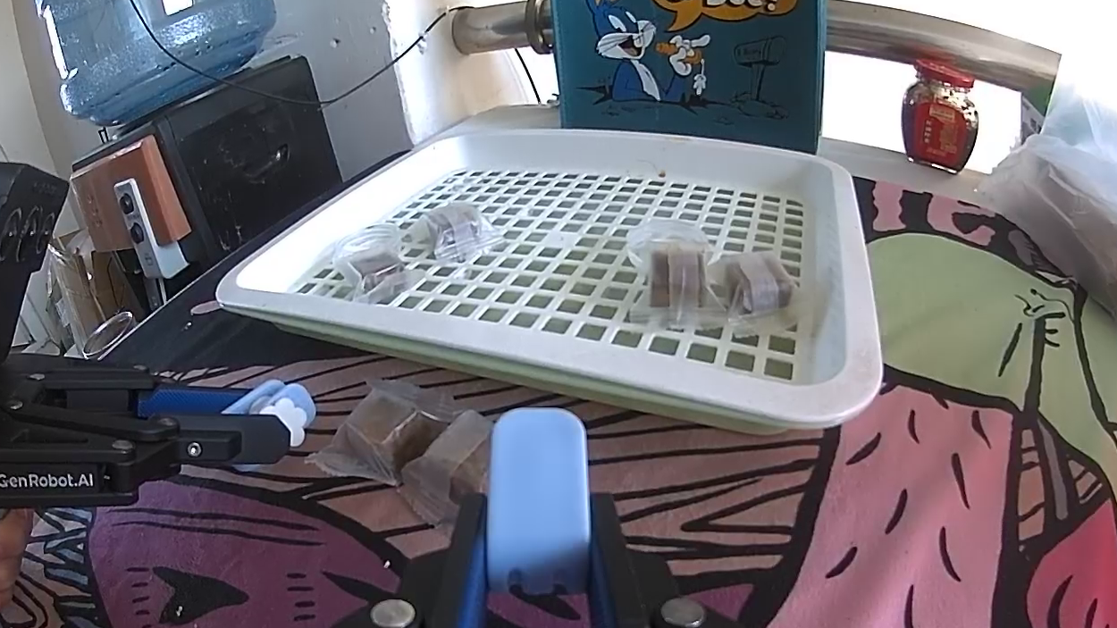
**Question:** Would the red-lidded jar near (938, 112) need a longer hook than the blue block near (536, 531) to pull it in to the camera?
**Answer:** yes

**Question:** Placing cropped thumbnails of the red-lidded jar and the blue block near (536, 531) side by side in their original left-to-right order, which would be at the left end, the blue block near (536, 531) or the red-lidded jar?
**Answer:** the blue block

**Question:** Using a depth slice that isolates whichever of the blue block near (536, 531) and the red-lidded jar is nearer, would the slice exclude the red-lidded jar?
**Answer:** yes

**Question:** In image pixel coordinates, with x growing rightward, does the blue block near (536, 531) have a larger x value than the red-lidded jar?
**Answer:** no

